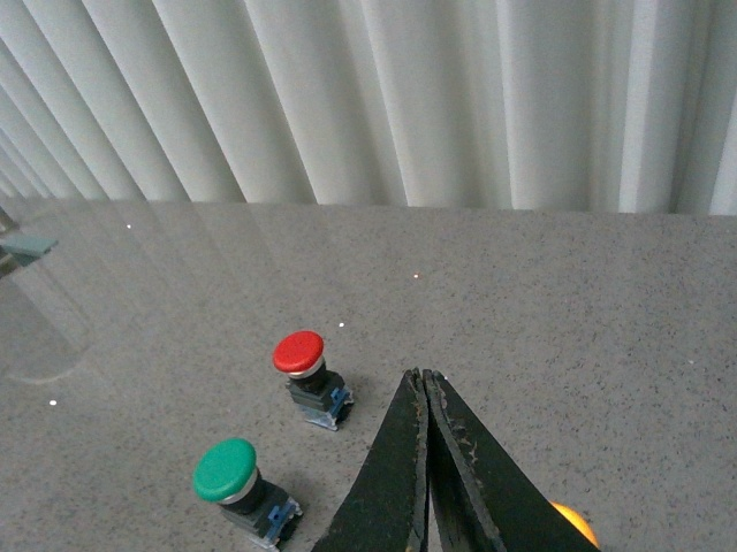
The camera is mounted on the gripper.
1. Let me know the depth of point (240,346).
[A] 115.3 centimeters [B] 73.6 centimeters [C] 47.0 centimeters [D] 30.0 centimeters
[C]
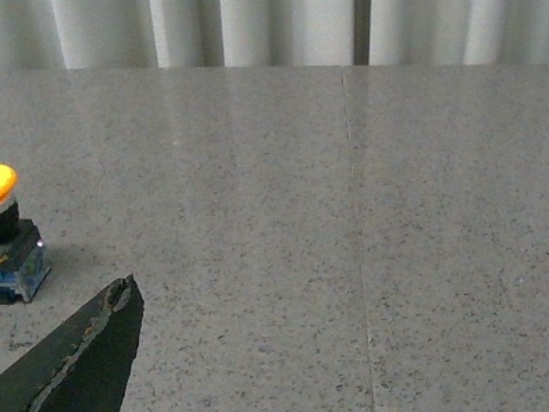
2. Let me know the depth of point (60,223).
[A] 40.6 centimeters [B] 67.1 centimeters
[A]
